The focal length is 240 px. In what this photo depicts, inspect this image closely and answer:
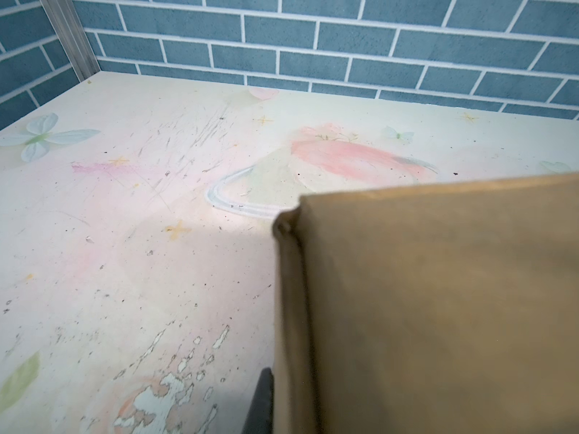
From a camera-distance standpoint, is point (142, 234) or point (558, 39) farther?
point (558, 39)

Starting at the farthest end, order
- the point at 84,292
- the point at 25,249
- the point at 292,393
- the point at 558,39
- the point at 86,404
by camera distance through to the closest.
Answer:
1. the point at 558,39
2. the point at 25,249
3. the point at 84,292
4. the point at 86,404
5. the point at 292,393

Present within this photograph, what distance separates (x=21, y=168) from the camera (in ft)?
0.878

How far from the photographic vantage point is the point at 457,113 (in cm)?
43.4

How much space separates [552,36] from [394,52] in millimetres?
214

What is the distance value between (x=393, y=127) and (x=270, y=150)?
197mm

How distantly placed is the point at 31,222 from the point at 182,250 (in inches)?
5.95

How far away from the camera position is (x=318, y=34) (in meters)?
0.433

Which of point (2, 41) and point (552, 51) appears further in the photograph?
point (552, 51)

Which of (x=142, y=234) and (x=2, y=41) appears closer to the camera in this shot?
(x=142, y=234)

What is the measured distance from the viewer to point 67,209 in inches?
9.09

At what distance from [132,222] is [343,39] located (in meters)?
0.422

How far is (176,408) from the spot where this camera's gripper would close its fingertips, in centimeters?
8.8

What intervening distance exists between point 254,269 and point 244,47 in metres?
0.416

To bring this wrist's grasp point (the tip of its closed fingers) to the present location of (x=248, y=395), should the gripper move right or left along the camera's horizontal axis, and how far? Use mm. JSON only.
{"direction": "left", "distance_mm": 19}

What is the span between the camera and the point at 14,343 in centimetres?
14.7

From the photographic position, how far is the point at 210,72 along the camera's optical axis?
48.8cm

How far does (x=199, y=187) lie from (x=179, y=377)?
0.176m

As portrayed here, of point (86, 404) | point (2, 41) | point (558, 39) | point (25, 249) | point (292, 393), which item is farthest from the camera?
point (558, 39)

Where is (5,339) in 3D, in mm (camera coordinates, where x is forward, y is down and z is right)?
(148, 76, -193)

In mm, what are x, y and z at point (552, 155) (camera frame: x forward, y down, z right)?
(365, -78, 360)

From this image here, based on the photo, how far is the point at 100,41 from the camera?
1.548ft

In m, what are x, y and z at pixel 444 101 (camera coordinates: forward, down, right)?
(0.477, -0.193, 0.280)

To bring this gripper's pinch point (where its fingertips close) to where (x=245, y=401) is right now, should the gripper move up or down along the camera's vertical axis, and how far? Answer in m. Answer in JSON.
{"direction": "down", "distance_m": 0.045}

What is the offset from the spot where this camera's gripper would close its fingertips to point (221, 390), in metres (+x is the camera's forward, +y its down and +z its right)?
(0.051, 0.041, -0.036)

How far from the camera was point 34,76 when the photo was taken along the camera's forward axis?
16.06 inches

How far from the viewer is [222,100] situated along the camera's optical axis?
41.1cm
